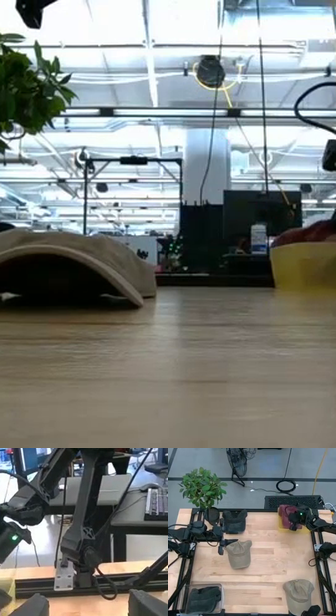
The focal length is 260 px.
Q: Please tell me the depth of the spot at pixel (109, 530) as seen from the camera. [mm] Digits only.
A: 1060
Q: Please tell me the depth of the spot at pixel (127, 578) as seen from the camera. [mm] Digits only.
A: 730
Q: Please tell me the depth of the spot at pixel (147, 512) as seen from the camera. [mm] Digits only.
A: 1032
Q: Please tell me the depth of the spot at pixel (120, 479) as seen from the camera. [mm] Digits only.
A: 1402
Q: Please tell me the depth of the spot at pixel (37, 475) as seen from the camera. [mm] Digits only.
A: 559
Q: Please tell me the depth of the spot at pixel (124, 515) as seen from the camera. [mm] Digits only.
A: 1100
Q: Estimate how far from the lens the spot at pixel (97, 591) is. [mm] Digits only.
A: 695
